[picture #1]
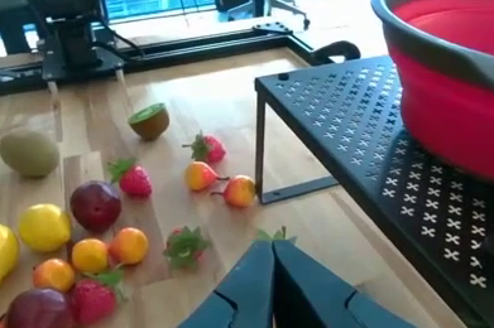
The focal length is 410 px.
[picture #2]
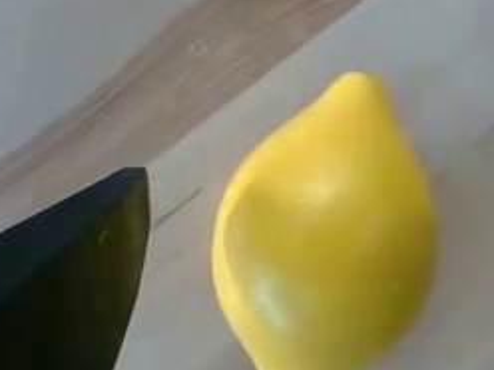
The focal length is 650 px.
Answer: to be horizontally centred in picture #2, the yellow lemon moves left.
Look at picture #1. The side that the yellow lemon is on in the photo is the left.
